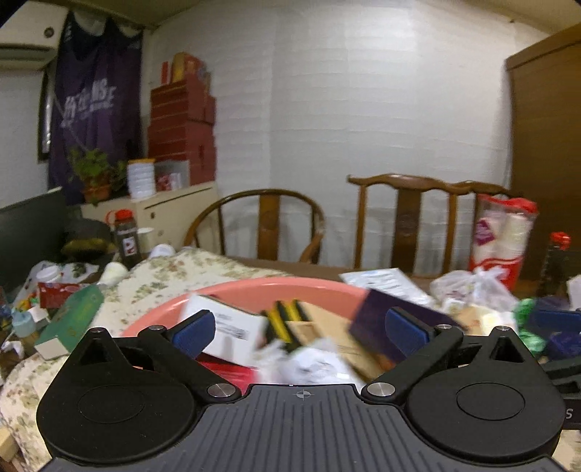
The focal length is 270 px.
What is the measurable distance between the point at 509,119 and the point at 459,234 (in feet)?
2.609

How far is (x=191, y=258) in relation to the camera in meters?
0.637

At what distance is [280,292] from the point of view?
395 millimetres

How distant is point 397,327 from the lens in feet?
0.399

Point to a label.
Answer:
(226,320)

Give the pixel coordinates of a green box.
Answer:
(68,320)

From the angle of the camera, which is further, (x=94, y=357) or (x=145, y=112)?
(x=145, y=112)

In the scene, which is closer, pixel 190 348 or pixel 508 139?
pixel 190 348

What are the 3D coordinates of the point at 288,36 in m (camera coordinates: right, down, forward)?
(-0.073, -1.160, 1.183)

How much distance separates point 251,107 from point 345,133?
553 millimetres

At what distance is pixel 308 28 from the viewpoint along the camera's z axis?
113.7cm

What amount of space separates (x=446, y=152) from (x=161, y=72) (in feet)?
5.041

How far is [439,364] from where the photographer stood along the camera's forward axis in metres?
0.073

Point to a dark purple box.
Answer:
(374, 315)

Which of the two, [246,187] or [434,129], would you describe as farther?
[246,187]

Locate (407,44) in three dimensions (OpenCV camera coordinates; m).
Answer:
(0.556, -1.053, 1.056)

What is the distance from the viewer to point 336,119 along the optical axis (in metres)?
1.287

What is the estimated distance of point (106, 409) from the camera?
4.3 cm

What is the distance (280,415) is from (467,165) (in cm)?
157.6

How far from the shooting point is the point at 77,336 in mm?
284

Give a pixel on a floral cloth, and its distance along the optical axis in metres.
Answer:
(174, 272), 0.558 metres

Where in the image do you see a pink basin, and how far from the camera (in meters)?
(254, 290), 0.391 meters
